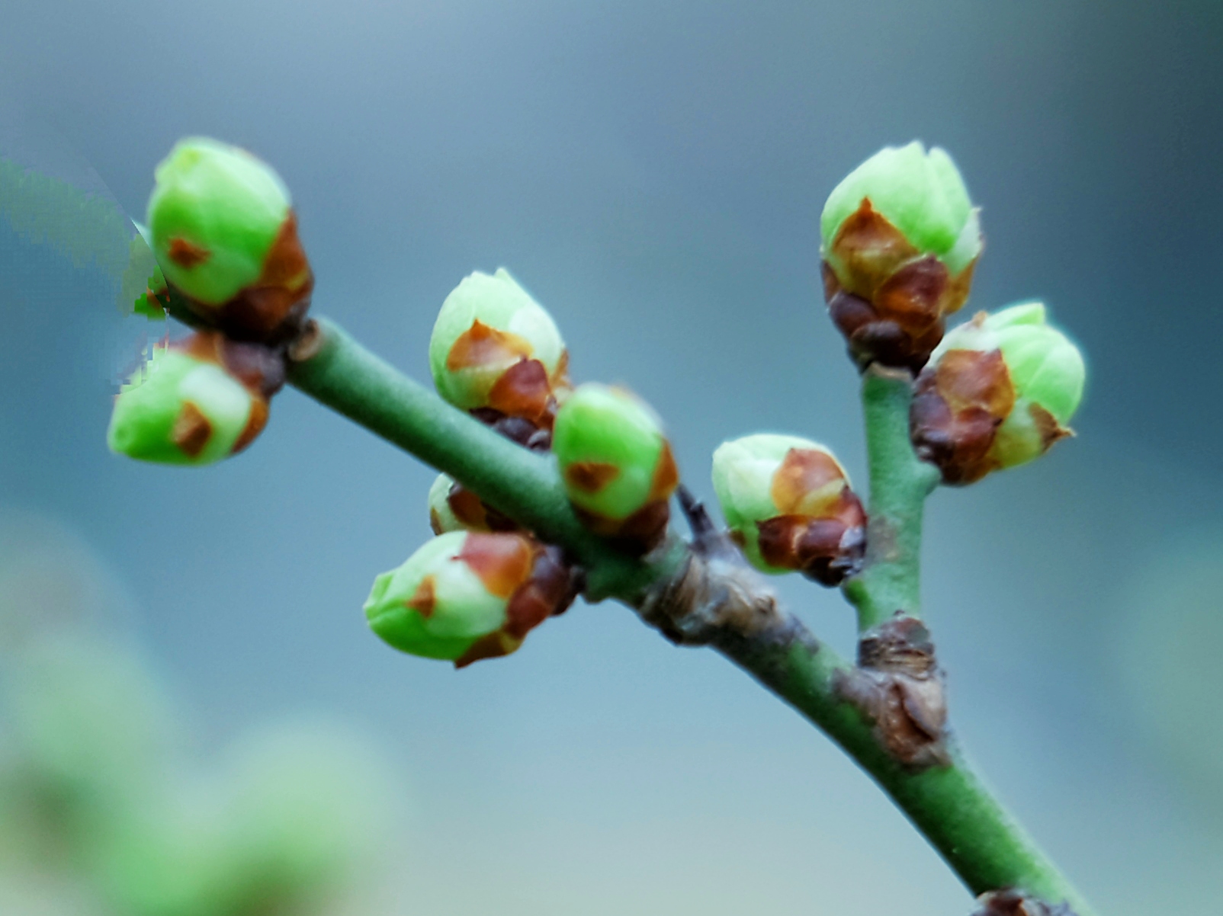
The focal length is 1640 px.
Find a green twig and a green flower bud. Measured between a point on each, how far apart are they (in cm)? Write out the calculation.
Green twig: at (751, 651), depth ≈ 4.6 cm
Green flower bud: at (898, 253), depth ≈ 5.2 cm
Gap across the image ≈ 1.3 cm
Depth gap = 5.2 - 4.6 = 0.6 cm
Distance = √(gap across the image² + depth gap²) = √(1.3² + 0.6²) = 1.4 cm
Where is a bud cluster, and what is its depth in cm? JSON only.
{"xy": [228, 291], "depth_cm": 4.0}
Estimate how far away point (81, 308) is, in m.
0.040
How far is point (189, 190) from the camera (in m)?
0.039
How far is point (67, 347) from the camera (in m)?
0.040
